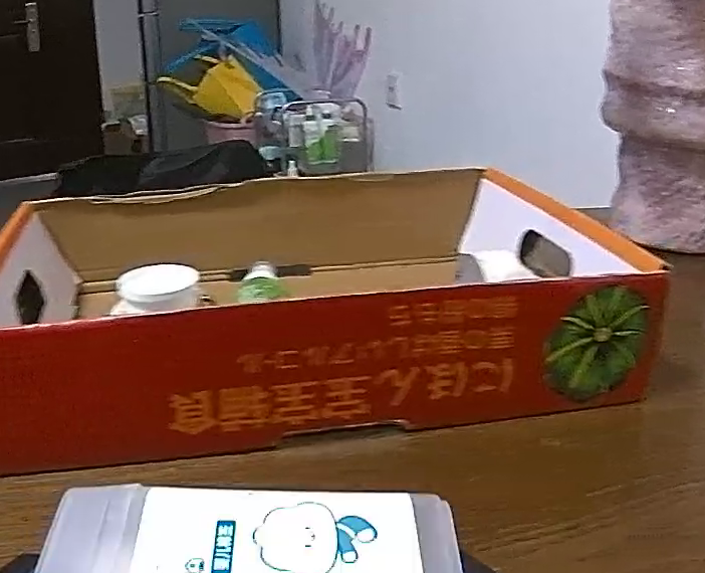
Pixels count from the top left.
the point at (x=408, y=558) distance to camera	0.12 meters
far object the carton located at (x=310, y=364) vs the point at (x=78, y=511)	The carton located at (x=310, y=364)
